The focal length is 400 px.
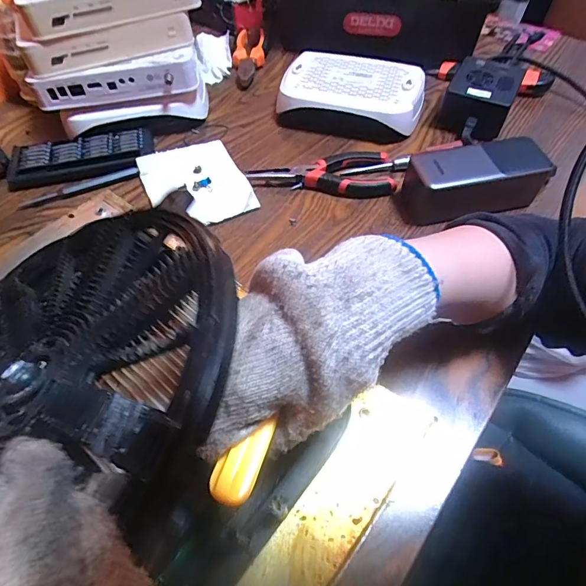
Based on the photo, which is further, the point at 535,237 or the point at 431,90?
the point at 431,90

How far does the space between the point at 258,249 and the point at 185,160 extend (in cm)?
15.1

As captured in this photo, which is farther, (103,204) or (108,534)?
(103,204)

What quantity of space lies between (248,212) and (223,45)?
1.064 ft

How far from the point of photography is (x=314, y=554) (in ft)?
0.82

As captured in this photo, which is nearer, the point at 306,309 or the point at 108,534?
the point at 108,534

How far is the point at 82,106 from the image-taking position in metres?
0.45

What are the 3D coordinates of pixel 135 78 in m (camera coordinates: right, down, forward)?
(-0.171, -0.232, 0.433)

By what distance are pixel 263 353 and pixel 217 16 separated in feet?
2.00

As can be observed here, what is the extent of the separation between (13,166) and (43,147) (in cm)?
3.7

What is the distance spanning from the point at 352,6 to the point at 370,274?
51.5 cm

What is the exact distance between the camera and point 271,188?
438 mm

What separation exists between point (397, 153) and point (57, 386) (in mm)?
415

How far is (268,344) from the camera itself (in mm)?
184

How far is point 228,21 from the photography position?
60.0 centimetres

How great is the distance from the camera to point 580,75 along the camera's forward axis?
0.53 metres

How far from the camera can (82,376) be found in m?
0.18

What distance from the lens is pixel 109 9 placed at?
1.334ft

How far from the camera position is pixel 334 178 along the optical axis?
422 mm

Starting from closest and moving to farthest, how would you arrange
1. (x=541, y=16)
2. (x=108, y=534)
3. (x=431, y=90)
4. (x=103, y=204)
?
(x=108, y=534)
(x=103, y=204)
(x=431, y=90)
(x=541, y=16)

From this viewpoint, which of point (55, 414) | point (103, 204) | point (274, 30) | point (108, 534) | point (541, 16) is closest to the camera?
point (108, 534)

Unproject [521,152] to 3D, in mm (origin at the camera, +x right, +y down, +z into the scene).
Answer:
(217, -134, 379)

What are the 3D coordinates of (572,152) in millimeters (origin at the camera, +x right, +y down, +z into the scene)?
(321, -161, 459)
